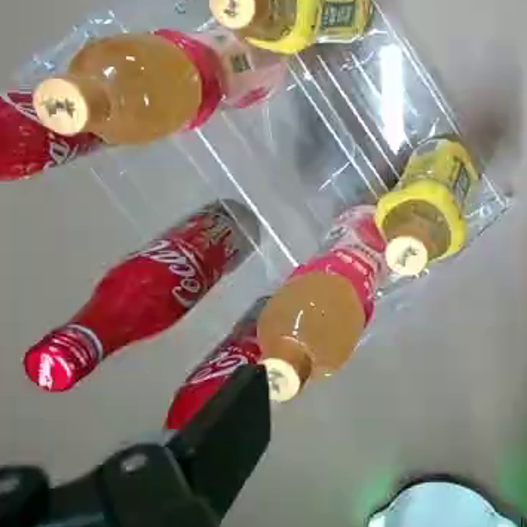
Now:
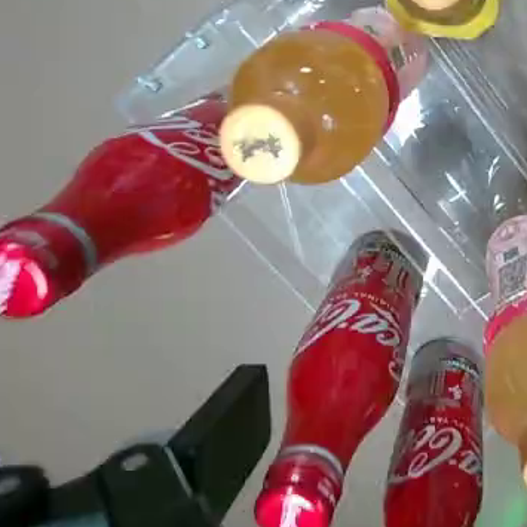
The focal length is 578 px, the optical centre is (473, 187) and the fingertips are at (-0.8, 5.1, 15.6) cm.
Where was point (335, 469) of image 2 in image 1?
[95, 347]
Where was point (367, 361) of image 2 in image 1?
[156, 281]
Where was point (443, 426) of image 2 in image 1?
[235, 353]
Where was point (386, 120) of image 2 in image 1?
[199, 108]
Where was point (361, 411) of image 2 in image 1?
[140, 314]
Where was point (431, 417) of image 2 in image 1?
[231, 346]
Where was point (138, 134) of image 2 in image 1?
out of view
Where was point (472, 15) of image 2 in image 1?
[283, 36]
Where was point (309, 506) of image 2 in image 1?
[64, 365]
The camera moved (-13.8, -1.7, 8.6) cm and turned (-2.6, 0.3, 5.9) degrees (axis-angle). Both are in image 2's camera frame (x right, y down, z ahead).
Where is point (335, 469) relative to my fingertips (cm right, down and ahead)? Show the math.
In image 1: (95, 347)
Lens distortion: small
Corrected for the turn = (95, 347) rotated by (2.6, -0.3, -5.9) degrees = (113, 357)
Shift in x = 113 - 335 = -222 px
Pixels from centre = 113 - 473 = -360 px
Depth = (focal length * move right - pixels from centre * move ahead) / shift = (578 * (-13.8) - (-360) * 8.6) / (-222) = (-7976.4 - (-3096)) / (-222) = -4880.4 / (-222) = 22.0 cm
Right of the camera = (x - centre x) * depth / focal length = (335 - 473) * 22.0 / 578 = -5.3 cm
Down from the camera = (y - centre y) * depth / focal length = (469 - 187) * 22.0 / 578 = 10.7 cm
Offset = (right, down, depth) - fingertips = (-5.3, 10.7, 22.0) - (-0.8, 5.1, 15.6) = (-4.5, 5.6, 6.4) cm
Would the fingertips close on that exact spot? no
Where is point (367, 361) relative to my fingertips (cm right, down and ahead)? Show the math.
In image 1: (156, 281)
Lens distortion: small
Corrected for the turn = (156, 281) rotated by (2.6, -0.3, -5.9) degrees = (164, 287)
Shift in x = 164 - 367 = -203 px
Pixels from centre = 164 - 473 = -309 px
Depth = (focal length * move right - pixels from centre * move ahead) / shift = (578 * (-13.8) - (-309) * 8.6) / (-203) = (-7976.4 - (-2657.4)) / (-203) = -5319 / (-203) = 26.2 cm
Right of the camera = (x - centre x) * depth / focal length = (367 - 473) * 26.2 / 578 = -4.8 cm
Down from the camera = (y - centre y) * depth / focal length = (361 - 187) * 26.2 / 578 = 7.9 cm
Offset = (right, down, depth) - fingertips = (-4.8, 7.9, 26.2) - (-0.8, 5.1, 15.6) = (-4.0, 2.8, 10.6) cm
Would the fingertips close on that exact spot? no
